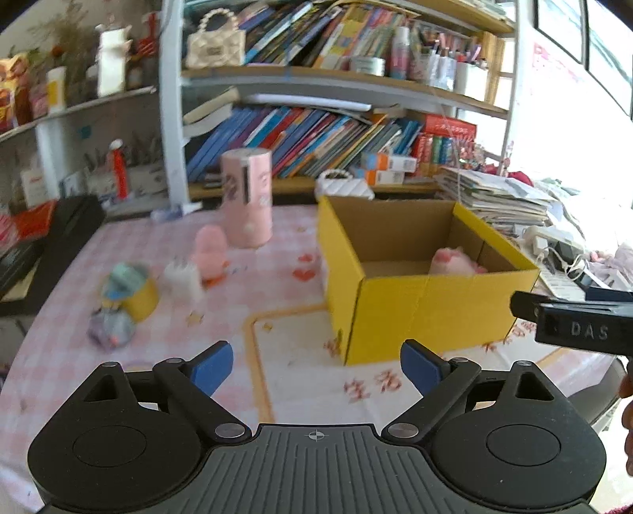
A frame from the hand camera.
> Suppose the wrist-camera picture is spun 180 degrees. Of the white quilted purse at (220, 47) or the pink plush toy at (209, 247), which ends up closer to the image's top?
The pink plush toy.
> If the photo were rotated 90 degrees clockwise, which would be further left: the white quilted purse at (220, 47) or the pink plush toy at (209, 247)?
The pink plush toy.
